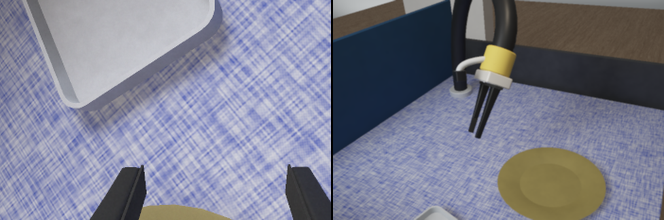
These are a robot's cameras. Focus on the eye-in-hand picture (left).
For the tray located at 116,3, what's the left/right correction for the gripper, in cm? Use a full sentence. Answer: To be in line with the tray located at 116,3, the fingertips should slide 9 centimeters to the left.
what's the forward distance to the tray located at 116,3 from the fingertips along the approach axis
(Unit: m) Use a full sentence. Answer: In the pointing direction, the distance still to close between the jaws and the tray located at 116,3 is 0.24 meters.
